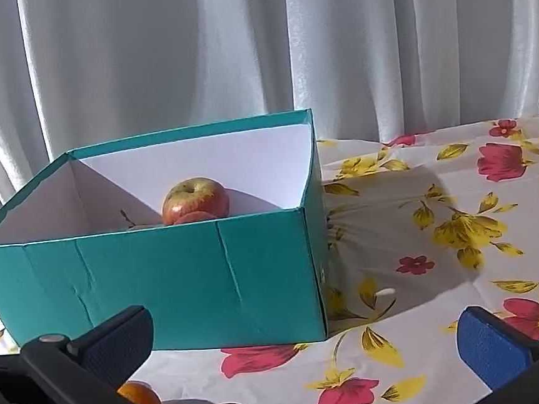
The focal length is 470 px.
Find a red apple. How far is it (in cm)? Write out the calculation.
Location: (195, 193)
Edges: (163, 204), (227, 195)
Apparent size = sqrt((227 - 163)^2 + (204 - 195)^2) = 65 px
Real size ≈ 6.5 cm
Depth = focal length * real size / apparent size = 470 * 6.5 / 65 = 47.0 cm
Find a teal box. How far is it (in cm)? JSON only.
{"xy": [59, 258], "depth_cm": 29.4}
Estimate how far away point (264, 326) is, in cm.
31.7
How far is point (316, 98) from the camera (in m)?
0.61
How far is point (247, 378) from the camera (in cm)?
30.2
